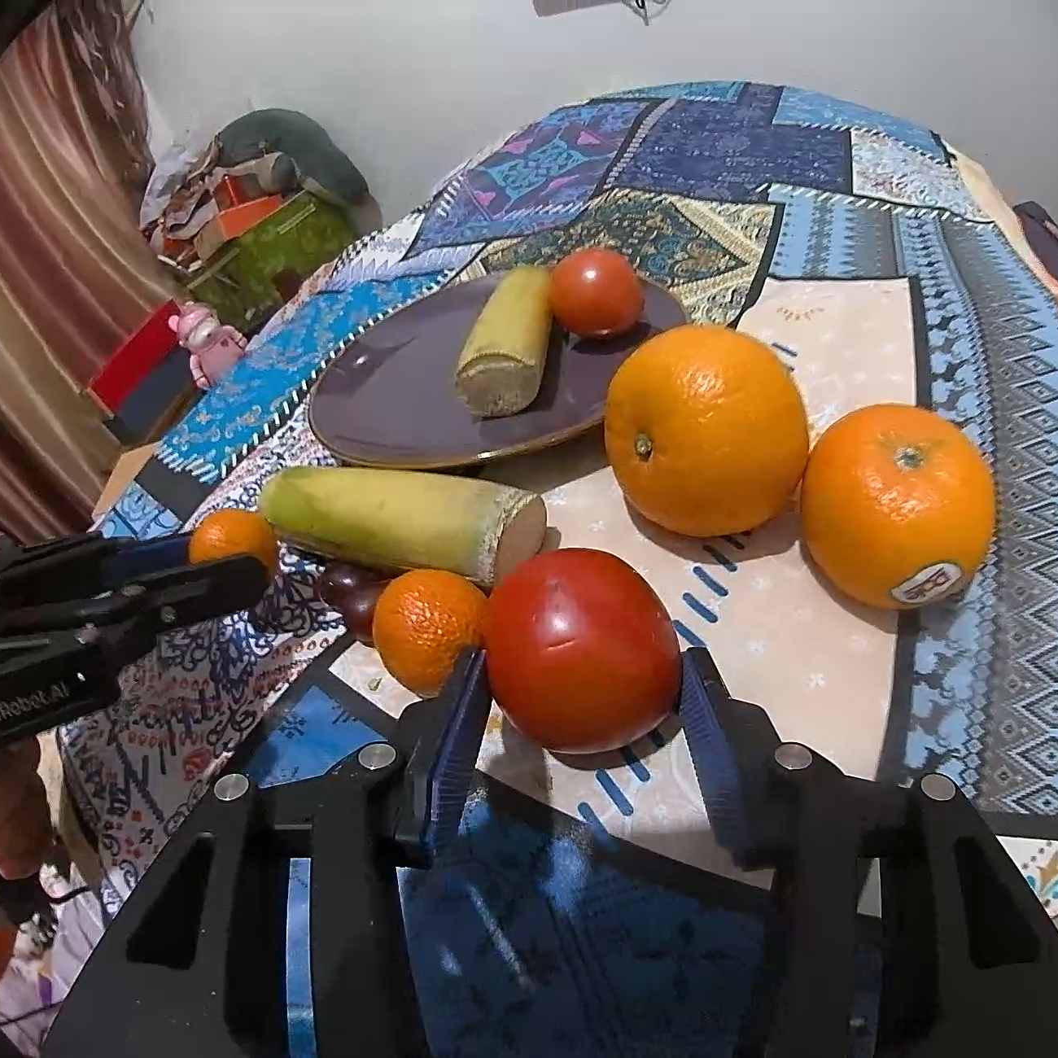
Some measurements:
Query: Suppose scene points in front of the lens get negative z values. Which object's z is the minimum of the two, the pink toy or the red tomato at (x=583, y=655)?
Result: the pink toy
Query: If I put my fingers on the left side of the pink toy, from the camera's view, are they between the pink toy and the red tomato at (x=583, y=655)?
Result: no
Query: Would the centre of the photo get closer to the pink toy if the pink toy were nudged slightly rightward?
Result: yes
Query: If the photo were a map with north at the top, would the red tomato at (x=583, y=655) be south of the pink toy?
Result: yes
